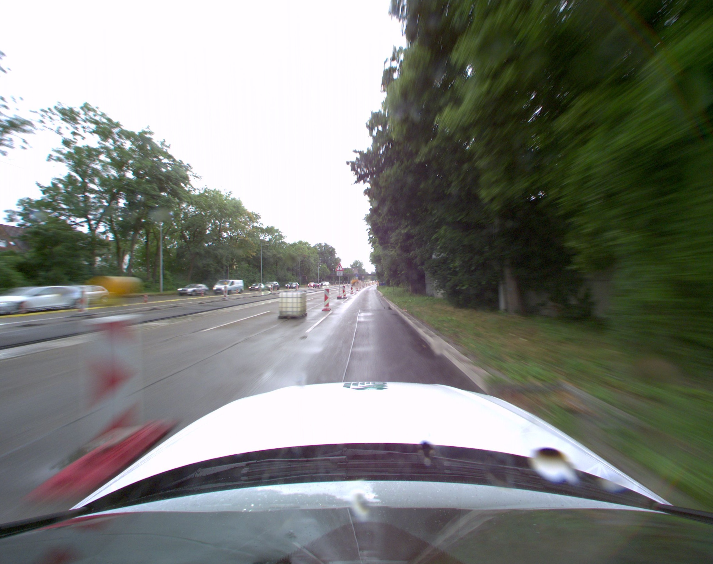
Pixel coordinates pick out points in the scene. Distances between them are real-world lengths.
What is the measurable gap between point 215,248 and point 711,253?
4791cm

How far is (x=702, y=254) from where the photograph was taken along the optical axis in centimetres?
327

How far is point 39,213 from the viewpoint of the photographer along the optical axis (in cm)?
2560

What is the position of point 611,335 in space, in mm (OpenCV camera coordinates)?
(4372, 940, 4664)

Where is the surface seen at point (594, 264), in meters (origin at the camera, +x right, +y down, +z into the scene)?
(4.72, -0.31, 5.41)

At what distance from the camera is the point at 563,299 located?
895 cm

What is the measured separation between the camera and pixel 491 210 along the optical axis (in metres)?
7.56

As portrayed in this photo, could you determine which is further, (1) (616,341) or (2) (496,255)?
(2) (496,255)

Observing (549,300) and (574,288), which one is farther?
(549,300)

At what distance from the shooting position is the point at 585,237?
537 centimetres

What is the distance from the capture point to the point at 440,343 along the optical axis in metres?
5.97

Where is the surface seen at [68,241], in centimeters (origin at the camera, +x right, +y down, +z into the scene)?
(-2429, -323, 2215)

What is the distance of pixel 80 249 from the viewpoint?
73.8ft

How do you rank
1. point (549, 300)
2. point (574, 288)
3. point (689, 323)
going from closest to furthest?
1. point (689, 323)
2. point (574, 288)
3. point (549, 300)

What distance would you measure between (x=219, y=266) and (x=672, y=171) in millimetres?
46270

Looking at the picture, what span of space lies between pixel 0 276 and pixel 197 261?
70.7ft

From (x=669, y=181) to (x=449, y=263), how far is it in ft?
25.8

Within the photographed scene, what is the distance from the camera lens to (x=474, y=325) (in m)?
7.88

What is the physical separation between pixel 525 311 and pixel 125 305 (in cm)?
2427

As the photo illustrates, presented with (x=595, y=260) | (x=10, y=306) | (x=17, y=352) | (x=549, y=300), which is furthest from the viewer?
(x=10, y=306)

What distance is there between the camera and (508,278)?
9553 mm

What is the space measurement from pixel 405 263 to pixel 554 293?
15415 millimetres

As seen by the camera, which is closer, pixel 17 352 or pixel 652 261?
pixel 652 261
